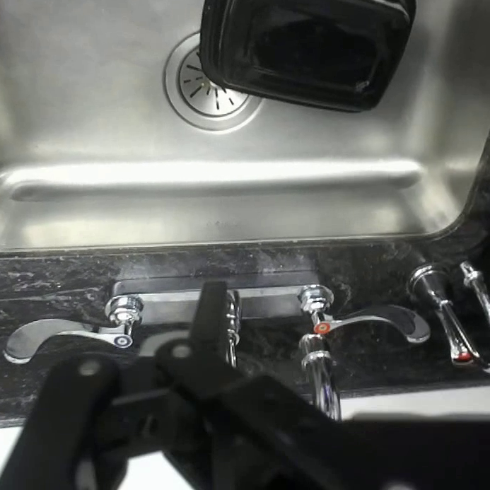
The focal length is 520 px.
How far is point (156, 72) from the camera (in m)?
0.559
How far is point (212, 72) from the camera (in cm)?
53.0
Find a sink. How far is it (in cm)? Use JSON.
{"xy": [91, 121], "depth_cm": 59.2}
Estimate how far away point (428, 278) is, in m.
0.635
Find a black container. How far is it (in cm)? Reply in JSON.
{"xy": [310, 44], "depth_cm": 51.1}
